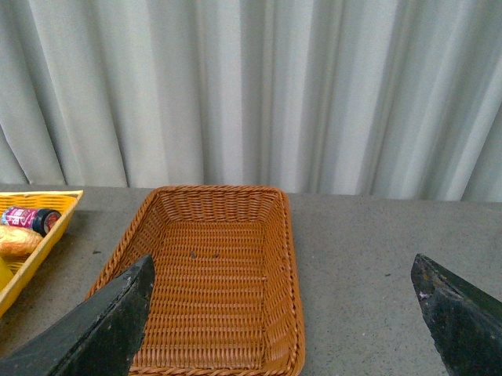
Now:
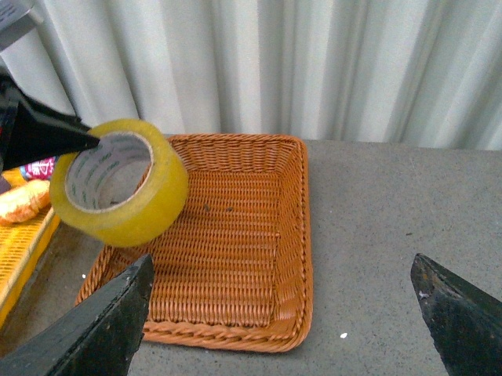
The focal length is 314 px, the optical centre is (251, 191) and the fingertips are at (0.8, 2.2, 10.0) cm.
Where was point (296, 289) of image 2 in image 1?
[287, 326]
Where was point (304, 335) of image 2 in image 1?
[299, 370]
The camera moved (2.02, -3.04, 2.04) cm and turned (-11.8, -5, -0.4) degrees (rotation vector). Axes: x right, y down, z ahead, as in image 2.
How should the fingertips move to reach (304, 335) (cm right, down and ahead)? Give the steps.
In image 1: (299, 370)
Lens distortion: small
With the camera's turn undone = (299, 370) rotated by (11.8, 5, 0.4) degrees = (321, 295)
Parallax in y = 295 - 335 = -40 px
Pixels from centre = 295 - 191 = 104 px
Depth = (focal length * move down - pixels from centre * move ahead) / parallax = (314 * (-3.04) - 104 * 2.04) / (-40) = (-954.56 - 212.16) / (-40) = -1166.72 / (-40) = 29.2 cm
Right of the camera = (x - centre x) * depth / focal length = (304 - 251) * 29.2 / 314 = 4.9 cm
Down from the camera = (y - centre y) * depth / focal length = (335 - 191) * 29.2 / 314 = 13.4 cm
Offset = (right, down, depth) - fingertips = (4.9, 13.4, 29.2) - (0.8, 2.2, 10.0) = (4.1, 11.2, 19.2) cm
Between the fingers? no
